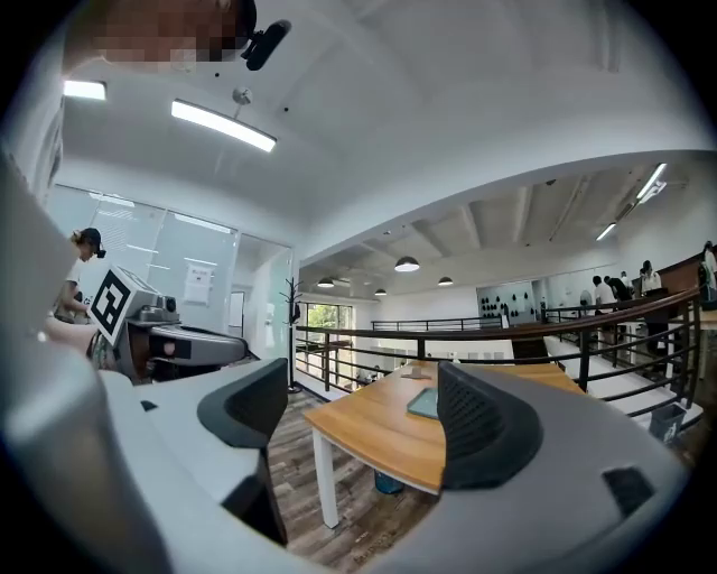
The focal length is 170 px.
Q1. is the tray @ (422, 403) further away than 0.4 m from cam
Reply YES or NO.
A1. YES

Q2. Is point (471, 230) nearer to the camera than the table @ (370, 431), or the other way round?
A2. the table @ (370, 431)

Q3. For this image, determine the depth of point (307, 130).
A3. 1.94 m

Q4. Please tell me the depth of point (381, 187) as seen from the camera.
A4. 1.97 m

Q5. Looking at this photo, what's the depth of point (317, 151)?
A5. 2.30 m

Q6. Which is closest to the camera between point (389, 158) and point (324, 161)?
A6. point (389, 158)

